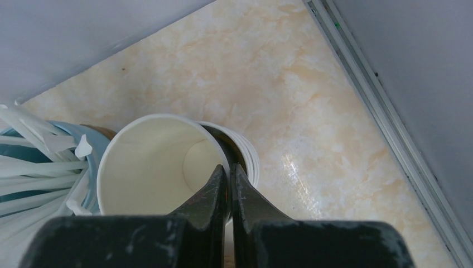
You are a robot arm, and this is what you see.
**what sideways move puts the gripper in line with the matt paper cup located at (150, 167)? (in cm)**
6.2 centimetres left

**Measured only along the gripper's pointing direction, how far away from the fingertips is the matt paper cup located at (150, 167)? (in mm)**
20 millimetres

